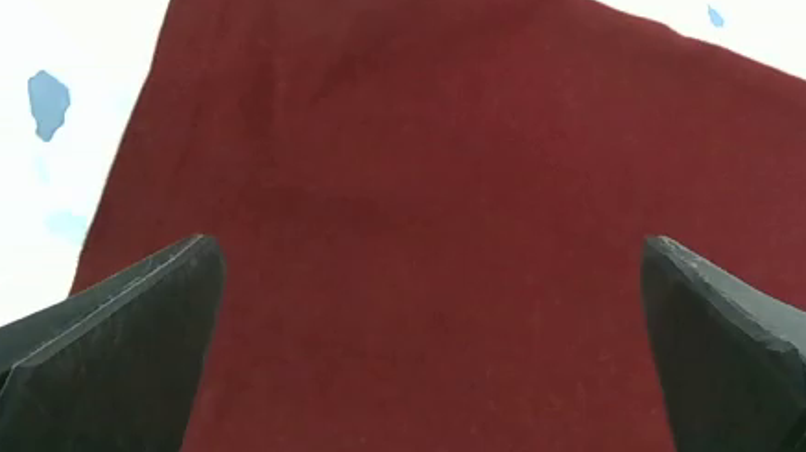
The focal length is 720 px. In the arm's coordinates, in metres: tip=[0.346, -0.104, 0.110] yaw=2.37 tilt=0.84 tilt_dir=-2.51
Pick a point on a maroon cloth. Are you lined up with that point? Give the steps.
Maroon cloth: at (428, 146)
Going straight down, the gripper lands at: (385, 200)
Error right in the picture ≈ 0.014 m
Error up in the picture ≈ 0.018 m
Picture right, in the arm's axes = (cos(yaw), sin(yaw)) = (cos(2.37), sin(2.37)) = (-0.717, 0.697)
Picture up, in the arm's axes = (-sin(yaw), cos(yaw)) = (-0.697, -0.717)
Move = error right × picture right + error up × picture up = 0.014 × (-0.717, 0.697) + 0.018 × (-0.697, -0.717) = (-0.023, -0.003) m
Target = tip + move = (0.346, -0.104) + (-0.023, -0.003) = (0.323, -0.107) m
Distance to move = √((-0.023)² + (-0.003)²) = 0.023 m
Lined up (within 0.02 m)? 0.023 ≥ 0.02, so no
